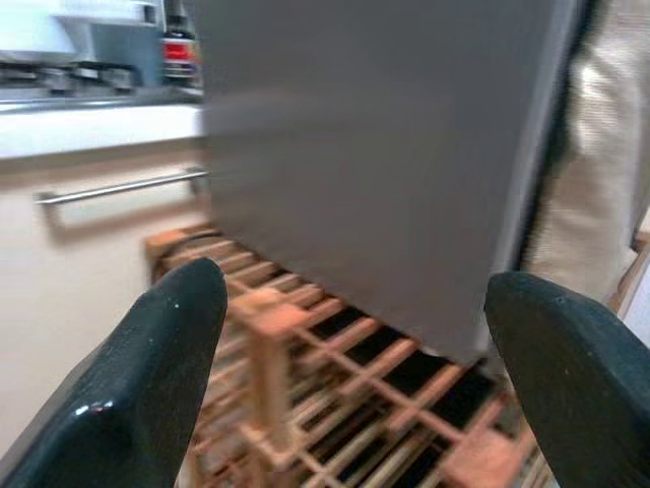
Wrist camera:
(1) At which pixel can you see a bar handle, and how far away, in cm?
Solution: (111, 188), 51 centimetres
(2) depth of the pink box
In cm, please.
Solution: no pink box in this image
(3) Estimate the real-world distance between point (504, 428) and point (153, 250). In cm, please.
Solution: 47 centimetres
